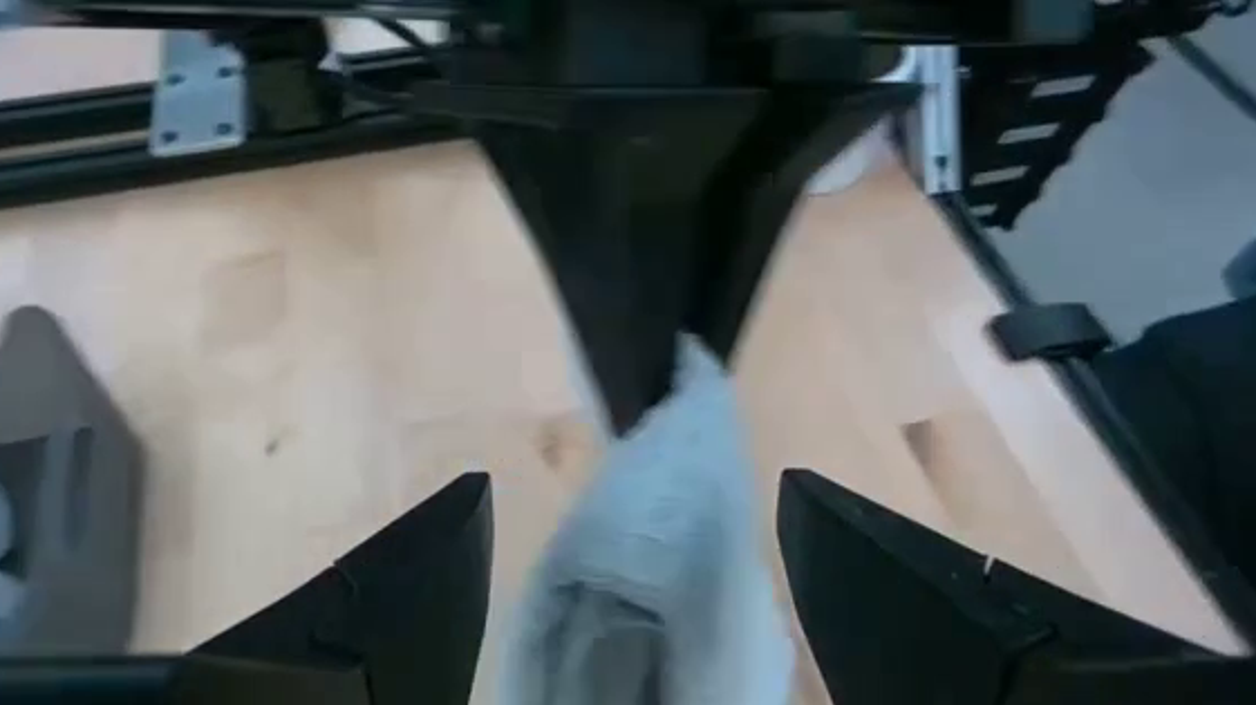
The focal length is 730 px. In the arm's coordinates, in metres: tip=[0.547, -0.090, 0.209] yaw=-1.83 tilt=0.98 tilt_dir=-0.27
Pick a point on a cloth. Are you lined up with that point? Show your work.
Cloth: at (645, 596)
Spot straight below the gripper: (622, 536)
Error right in the image: about 0.004 m
Error up in the image: about -0.009 m
Image right, in the arm's axes = (cos(yaw), sin(yaw)) = (cos(-1.83), sin(-1.83)) = (-0.256, -0.967)
Image up, in the arm's axes = (-sin(yaw), cos(yaw)) = (0.967, -0.256)
Move = error right * image right + error up * image up = 0.004 * (-0.256, -0.967) + (-0.009) * (0.967, -0.256) = (-0.010, -0.002) m
New position = tip + move = (0.547, -0.090) + (-0.010, -0.002) = (0.537, -0.092) m
Length of the move = sqrt((-0.010)^2 + (-0.002)^2) = 0.010 m
Lined up (within 0.02 m)? 0.010 < 0.02, so yes
